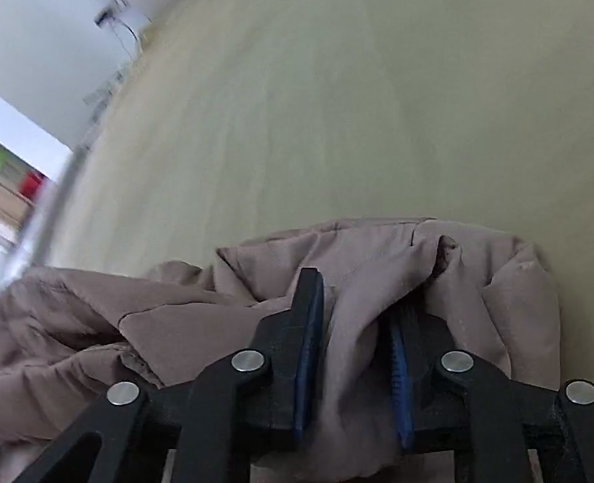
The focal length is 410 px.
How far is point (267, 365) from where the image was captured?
7.9cm

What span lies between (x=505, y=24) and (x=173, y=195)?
1.286 ft

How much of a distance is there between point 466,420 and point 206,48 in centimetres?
77.2

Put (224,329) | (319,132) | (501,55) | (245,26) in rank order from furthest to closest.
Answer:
(245,26)
(319,132)
(501,55)
(224,329)

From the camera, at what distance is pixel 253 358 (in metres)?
0.081

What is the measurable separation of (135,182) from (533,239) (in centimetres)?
58.0

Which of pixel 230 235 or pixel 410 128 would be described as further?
pixel 230 235

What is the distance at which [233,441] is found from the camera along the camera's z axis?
6.2cm

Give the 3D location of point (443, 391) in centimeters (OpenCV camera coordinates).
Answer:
(2.8, 3.1, 7.4)

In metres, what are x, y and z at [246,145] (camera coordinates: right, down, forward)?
(-0.051, -0.093, 0.395)

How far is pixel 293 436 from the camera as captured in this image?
0.068m

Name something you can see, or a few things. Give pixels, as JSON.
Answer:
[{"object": "jacket", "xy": [115, 321]}]

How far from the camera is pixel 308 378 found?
0.267 ft

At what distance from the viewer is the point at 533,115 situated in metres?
0.175

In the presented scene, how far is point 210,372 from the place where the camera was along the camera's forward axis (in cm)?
7.8

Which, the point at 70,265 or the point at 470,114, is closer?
the point at 470,114

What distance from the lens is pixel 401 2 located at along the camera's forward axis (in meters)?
0.312

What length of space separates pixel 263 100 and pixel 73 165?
1.762m
